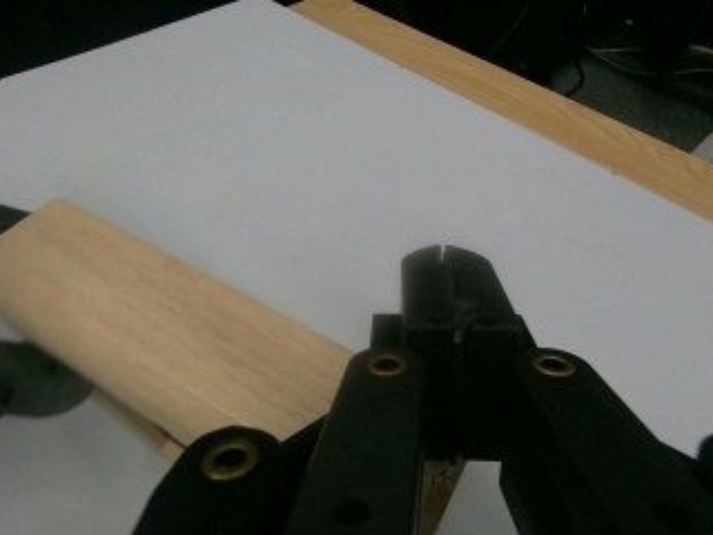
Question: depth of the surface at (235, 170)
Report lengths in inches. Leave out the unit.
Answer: 12.9

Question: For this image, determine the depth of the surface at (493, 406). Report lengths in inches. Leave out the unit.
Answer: 3.0

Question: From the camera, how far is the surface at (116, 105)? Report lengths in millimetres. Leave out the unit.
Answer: 378

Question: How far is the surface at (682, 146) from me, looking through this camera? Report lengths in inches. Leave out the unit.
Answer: 54.2

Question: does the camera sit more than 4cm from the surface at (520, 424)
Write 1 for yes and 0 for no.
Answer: 1

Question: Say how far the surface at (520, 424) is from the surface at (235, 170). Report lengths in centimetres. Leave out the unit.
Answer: 29.2

